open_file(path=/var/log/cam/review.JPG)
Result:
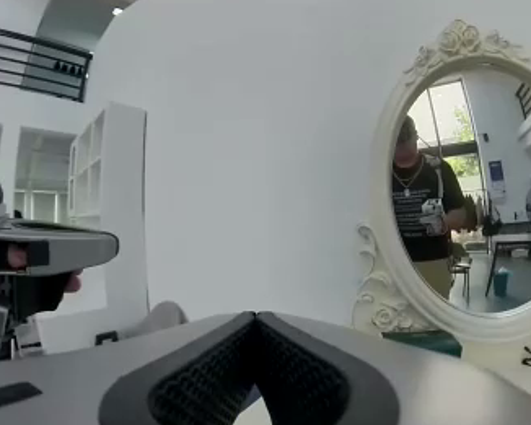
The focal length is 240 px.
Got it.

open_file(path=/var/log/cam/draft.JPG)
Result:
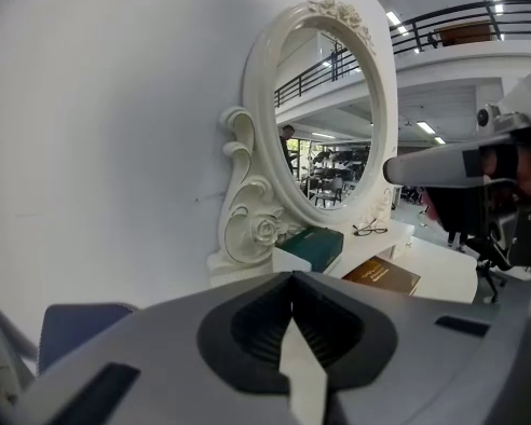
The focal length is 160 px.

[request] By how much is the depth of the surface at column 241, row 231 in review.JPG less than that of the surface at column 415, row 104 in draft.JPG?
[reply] 54.6 in
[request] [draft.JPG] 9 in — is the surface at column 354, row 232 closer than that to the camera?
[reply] no
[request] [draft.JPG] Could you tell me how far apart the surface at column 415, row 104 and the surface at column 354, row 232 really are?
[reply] 165.0 in
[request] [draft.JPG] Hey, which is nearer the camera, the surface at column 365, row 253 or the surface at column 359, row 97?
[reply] the surface at column 365, row 253
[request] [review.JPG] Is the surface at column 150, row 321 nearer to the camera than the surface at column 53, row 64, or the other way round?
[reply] the surface at column 150, row 321
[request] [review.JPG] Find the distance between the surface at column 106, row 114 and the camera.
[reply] 42.6 in
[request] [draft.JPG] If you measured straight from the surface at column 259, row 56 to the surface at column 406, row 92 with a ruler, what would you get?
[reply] 133.2 in
